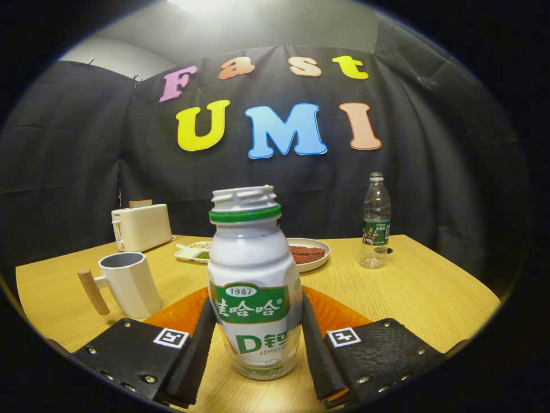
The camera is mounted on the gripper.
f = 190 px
Find the real distance, not the image one, between the spot at pixel 338,312 and the white juice bottle at pixel 255,258. Tell me briefly.
Answer:
About 6.6 cm.
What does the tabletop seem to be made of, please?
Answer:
Light-coloured wood
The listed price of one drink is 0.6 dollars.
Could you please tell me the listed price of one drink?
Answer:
0.6 dollars
Need to know the nearer one: pixel 420,212 or the small tray at pixel 194,253. Tell me briefly.
Answer:
the small tray at pixel 194,253
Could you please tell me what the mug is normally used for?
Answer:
It is normally used for drinking beverages such as coffee or tea.
In this picture, how far from the camera is the cream toaster at pixel 140,226? Tell me briefly.
Answer:
Around 48.6 cm.
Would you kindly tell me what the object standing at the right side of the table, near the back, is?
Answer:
It is a clear plastic bottle with a green label.
